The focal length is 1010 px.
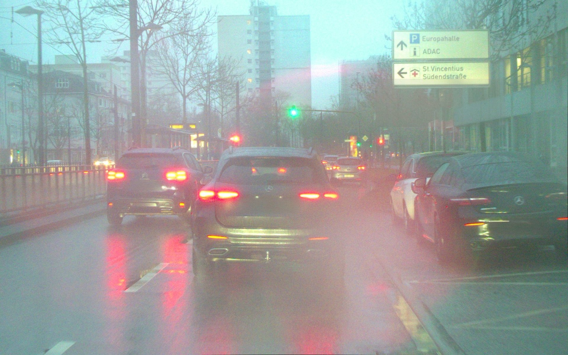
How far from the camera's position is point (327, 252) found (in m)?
11.3

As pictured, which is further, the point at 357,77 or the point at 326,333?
the point at 357,77

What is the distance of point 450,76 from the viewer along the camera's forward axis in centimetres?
2822

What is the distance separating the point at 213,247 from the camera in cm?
1135

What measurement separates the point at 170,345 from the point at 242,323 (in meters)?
0.83

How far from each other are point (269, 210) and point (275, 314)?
115 cm

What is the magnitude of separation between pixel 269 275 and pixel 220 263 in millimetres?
568

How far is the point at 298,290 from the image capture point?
11272 millimetres

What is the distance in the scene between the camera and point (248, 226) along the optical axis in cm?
1136

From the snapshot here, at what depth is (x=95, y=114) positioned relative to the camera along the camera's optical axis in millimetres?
30557

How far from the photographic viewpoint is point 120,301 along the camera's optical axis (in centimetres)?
1095

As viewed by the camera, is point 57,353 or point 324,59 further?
point 324,59

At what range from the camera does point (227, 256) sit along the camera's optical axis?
1131 centimetres

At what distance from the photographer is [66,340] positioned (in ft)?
27.7

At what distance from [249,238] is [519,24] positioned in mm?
18566

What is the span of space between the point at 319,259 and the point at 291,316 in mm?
695

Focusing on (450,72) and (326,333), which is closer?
(326,333)

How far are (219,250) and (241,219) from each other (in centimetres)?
43

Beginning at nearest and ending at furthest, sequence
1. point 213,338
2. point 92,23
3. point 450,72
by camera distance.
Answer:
point 213,338
point 450,72
point 92,23

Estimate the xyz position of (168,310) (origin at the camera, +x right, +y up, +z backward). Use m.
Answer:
(-1.24, -1.49, -11.10)

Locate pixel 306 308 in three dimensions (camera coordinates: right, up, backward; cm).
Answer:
(26, -148, -1120)

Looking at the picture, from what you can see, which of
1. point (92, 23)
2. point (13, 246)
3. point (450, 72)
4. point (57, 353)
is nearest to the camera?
point (57, 353)

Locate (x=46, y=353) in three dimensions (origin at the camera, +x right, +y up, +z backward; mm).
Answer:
(-1839, -1394, -7917)
